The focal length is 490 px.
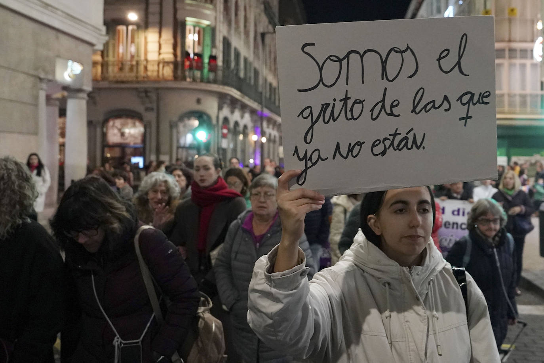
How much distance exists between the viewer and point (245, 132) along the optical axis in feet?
105

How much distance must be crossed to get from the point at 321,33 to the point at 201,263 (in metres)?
3.17

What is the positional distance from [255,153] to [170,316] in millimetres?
33079

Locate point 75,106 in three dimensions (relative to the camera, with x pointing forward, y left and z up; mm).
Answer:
(13547, 5423, 2070)

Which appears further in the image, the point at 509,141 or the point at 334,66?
the point at 509,141

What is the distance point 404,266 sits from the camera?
6.25ft

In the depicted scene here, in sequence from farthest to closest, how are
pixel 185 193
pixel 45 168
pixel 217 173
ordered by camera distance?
pixel 45 168 → pixel 185 193 → pixel 217 173

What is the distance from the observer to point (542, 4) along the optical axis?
8695mm

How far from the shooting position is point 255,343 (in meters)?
3.56

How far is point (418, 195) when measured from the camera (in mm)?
1944

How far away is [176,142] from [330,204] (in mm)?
18295

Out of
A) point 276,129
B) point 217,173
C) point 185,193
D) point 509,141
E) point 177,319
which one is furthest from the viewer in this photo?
point 276,129

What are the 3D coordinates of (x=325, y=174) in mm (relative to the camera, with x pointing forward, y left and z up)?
(1764, -193, 25)

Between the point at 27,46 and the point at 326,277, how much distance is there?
36.3ft

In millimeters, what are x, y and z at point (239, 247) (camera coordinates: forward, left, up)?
(3820, 251, -510)

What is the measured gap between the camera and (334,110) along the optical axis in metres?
1.79

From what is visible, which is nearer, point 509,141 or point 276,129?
point 509,141

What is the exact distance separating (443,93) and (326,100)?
0.46m

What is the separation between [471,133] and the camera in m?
1.90

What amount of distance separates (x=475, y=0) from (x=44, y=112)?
21962mm

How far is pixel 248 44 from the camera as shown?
32.2 m

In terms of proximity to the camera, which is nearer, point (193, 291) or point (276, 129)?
point (193, 291)

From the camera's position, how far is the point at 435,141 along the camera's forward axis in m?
1.87
